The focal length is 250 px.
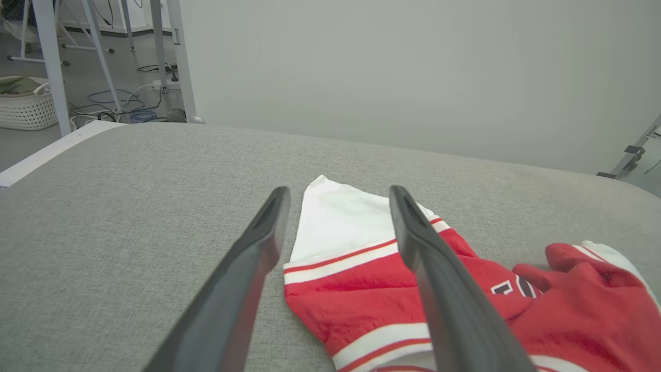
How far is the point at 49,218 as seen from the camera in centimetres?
22.2

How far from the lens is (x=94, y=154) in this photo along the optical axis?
12.39 inches

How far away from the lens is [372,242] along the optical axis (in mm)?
233

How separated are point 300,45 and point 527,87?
0.53 m

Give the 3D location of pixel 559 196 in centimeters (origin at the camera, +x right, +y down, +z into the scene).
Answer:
(35.3, 2.9, 37.4)

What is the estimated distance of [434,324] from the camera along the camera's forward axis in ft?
0.21

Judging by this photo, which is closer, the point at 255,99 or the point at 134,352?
the point at 134,352

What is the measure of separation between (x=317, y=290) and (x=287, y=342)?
0.127ft

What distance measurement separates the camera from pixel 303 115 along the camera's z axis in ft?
2.15

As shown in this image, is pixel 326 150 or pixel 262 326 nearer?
pixel 262 326

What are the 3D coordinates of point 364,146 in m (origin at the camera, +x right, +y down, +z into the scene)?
(0.060, -0.051, 0.427)

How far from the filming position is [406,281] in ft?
0.63

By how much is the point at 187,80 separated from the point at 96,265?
0.56 metres

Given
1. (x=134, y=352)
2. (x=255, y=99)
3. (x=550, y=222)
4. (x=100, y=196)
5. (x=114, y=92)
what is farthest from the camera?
(x=114, y=92)

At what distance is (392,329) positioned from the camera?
0.502 feet

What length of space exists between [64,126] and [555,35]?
1.45 metres

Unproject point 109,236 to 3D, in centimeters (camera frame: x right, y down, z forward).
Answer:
(-19.0, 5.2, 21.2)

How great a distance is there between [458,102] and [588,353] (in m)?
0.57

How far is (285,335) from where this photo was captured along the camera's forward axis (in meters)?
0.17

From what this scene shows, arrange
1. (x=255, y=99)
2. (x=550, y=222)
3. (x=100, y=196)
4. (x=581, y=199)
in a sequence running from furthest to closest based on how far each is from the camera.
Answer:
(x=255, y=99) > (x=581, y=199) > (x=550, y=222) > (x=100, y=196)

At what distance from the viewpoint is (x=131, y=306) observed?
169 mm

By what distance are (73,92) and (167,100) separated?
48.3 cm

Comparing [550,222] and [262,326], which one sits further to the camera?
[550,222]
